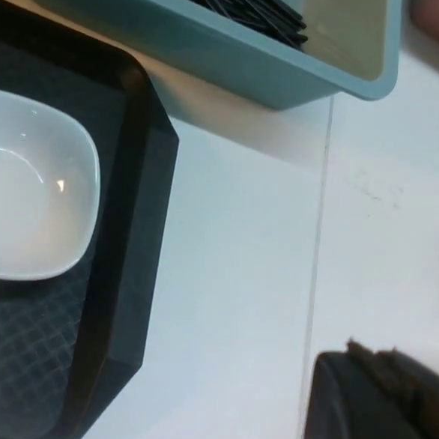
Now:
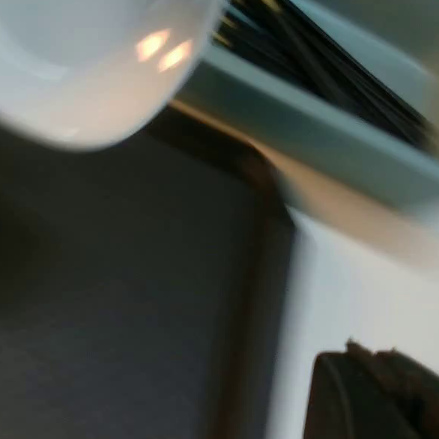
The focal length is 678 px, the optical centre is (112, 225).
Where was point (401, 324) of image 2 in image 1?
[277, 217]
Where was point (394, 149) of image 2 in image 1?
[257, 41]
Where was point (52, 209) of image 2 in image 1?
out of view
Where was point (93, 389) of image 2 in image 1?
out of view
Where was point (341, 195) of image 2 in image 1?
[214, 95]
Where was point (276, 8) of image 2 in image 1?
out of view
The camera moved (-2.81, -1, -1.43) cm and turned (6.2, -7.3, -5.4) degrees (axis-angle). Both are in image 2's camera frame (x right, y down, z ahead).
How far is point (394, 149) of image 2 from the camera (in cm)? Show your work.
Same point in image 1: (257, 41)
Lens distortion: small
Without the rotation = (257, 41) rotated by (-6.2, 7.3, 5.4) degrees = (360, 131)
Shift in x = 360 - 394 = -34 px
Pixels from centre = 360 - 112 = 248 px
Depth = (focal length * move right - pixels from centre * move ahead) / shift = (678 * (-2.81) - 248 * (-1.43)) / (-34) = (-1905.18 - (-354.64)) / (-34) = -1550.54 / (-34) = 45.6 cm
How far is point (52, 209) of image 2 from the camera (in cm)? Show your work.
Same point in image 1: out of view, so can't triangulate
Depth: about 48.0 cm
